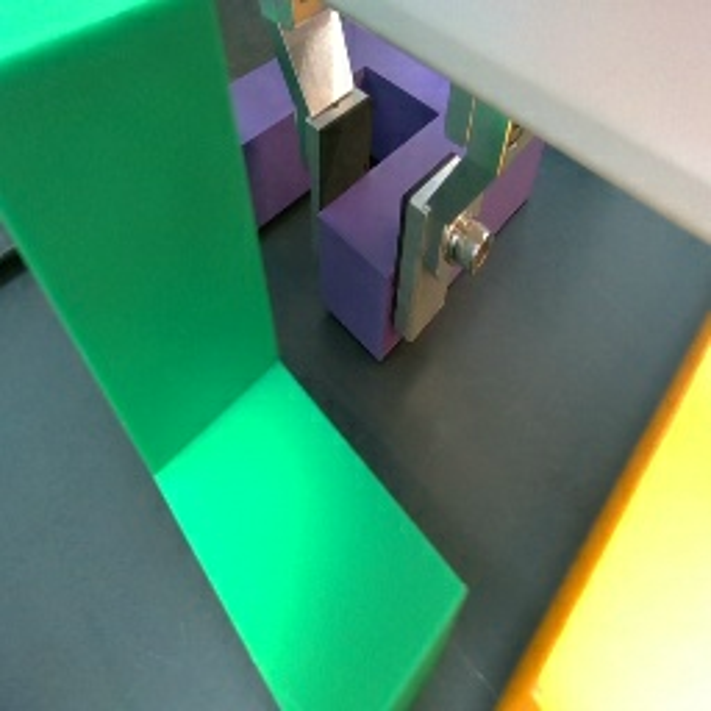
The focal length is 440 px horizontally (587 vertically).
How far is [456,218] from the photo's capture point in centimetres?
12.1

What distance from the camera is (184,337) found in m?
0.07

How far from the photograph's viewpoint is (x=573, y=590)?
0.09 m

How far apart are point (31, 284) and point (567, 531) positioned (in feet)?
0.67

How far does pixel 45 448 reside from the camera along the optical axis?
0.449ft

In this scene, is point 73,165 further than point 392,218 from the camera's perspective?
No

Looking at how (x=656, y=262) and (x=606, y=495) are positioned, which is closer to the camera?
(x=606, y=495)

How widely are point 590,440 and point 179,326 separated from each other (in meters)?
0.12

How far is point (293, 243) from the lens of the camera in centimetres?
18.3

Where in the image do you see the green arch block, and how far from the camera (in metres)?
[168, 334], 0.070 metres

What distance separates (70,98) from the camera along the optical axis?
1.85 inches

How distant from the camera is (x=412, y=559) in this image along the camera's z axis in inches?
2.82

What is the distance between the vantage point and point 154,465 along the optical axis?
80mm

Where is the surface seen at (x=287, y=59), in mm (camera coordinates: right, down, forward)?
(-18, -69, 134)

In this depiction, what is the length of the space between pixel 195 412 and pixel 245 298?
0.02 m

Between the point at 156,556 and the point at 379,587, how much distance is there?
7.7 cm

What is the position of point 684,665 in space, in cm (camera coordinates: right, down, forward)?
(5.5, 3.7, 7.0)

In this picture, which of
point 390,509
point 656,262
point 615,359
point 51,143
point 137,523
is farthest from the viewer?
point 656,262
